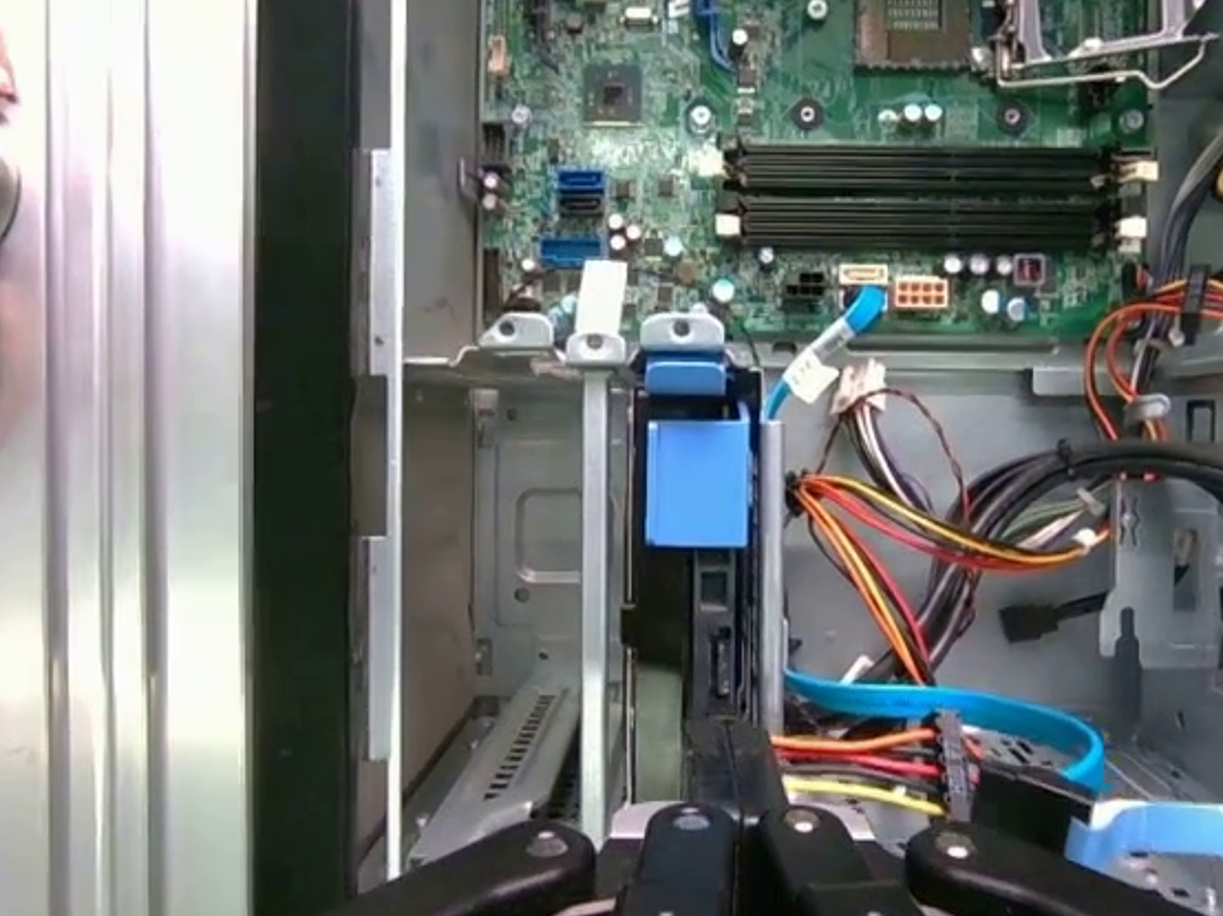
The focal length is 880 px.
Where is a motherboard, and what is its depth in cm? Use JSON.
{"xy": [751, 98], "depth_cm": 32.0}
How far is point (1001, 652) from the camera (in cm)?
33.5
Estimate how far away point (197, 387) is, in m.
0.344
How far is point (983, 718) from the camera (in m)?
0.205
